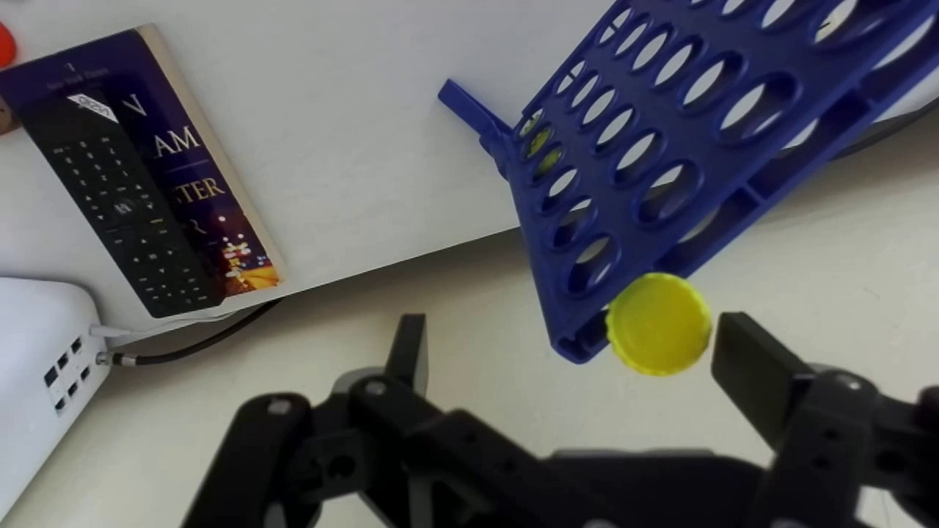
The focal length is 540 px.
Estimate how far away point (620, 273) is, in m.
0.170
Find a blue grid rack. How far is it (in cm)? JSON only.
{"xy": [643, 174], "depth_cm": 19.1}
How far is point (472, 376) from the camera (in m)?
0.390
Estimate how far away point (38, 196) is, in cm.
39.4
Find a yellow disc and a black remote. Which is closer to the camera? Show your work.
Yellow disc: pixel (660, 312), depth ≈ 16.5 cm
Black remote: pixel (70, 123), depth ≈ 31.7 cm
Depths: 16.5 < 31.7
Answer: yellow disc
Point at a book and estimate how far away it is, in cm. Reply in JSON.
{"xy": [122, 64], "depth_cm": 32.6}
